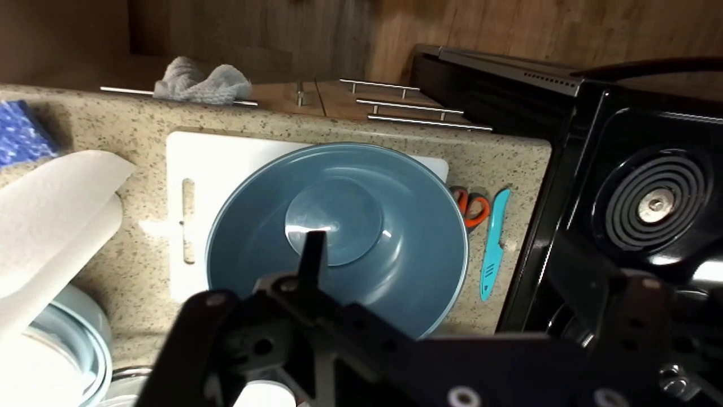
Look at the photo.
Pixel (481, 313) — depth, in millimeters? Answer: 694 millimeters from the camera.
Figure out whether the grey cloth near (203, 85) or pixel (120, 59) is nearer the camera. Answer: Pretty sure it's the grey cloth near (203, 85).
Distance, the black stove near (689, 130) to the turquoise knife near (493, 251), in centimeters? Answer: ~30.0 centimeters
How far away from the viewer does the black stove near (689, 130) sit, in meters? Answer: Approximately 0.548 meters.
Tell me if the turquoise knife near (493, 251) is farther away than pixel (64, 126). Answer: yes
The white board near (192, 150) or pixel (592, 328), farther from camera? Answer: That's the white board near (192, 150).
